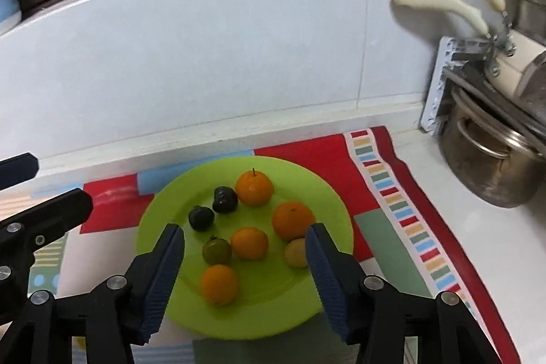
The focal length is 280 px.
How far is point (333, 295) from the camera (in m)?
0.080
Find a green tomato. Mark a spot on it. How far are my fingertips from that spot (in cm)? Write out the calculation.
Where the fingertips would meet: pixel (246, 230), depth ≈ 12.9 cm
Green tomato: pixel (216, 251), depth ≈ 24.2 cm
Forward = object depth - fingertip depth = 24.2 - 12.9 = 11.3 cm
Right of the fingertips ≈ -2.6 cm
Down from the fingertips ≈ 5.2 cm
Straight-line distance = sqrt(forward^2 + right^2 + down^2) = sqrt(11.3^2 + (-2.6)^2 + 5.2^2) = 12.7 cm
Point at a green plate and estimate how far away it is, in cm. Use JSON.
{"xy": [285, 299], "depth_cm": 21.3}
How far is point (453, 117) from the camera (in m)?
0.297
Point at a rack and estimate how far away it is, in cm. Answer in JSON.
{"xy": [437, 84], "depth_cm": 31.8}
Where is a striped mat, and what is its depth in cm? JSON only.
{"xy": [388, 200], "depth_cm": 29.6}
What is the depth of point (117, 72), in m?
0.281
